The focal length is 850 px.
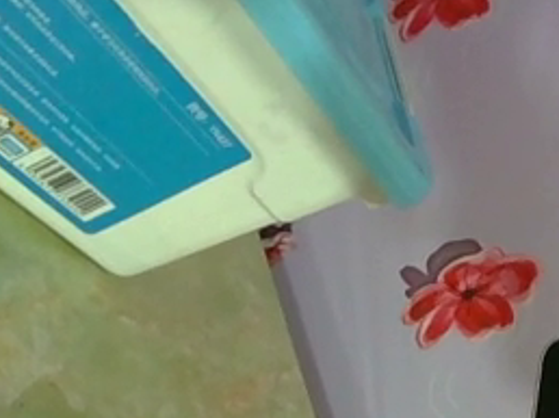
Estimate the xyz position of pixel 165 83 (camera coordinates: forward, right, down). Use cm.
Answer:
(39.2, -4.7, -5.3)

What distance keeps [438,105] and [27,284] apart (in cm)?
43.0

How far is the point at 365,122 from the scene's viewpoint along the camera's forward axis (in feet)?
1.27

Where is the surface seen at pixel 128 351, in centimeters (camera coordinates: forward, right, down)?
(47.5, -8.0, 7.8)

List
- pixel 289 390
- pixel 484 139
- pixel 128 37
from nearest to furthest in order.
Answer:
pixel 128 37, pixel 289 390, pixel 484 139

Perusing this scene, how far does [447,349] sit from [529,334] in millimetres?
70

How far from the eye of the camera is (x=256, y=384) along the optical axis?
585 mm

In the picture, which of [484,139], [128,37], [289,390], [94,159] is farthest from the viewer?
[484,139]

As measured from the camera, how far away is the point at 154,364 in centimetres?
49.0

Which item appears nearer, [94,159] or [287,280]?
[94,159]

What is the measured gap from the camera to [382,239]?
737 millimetres

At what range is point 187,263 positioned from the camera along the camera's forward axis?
0.58 meters

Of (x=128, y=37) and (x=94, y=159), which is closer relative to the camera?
(x=128, y=37)

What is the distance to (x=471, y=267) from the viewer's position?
695mm

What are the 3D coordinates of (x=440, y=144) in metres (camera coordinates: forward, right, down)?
(0.738, 0.140, -0.056)

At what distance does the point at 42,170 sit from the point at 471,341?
1.263 feet

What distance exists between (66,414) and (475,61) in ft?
1.59

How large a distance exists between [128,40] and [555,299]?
16.52 inches

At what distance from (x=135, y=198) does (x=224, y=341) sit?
0.545 feet

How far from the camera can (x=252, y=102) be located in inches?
15.58

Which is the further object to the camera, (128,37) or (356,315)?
(356,315)

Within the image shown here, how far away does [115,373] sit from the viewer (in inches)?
17.97

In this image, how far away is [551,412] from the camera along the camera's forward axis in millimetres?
174
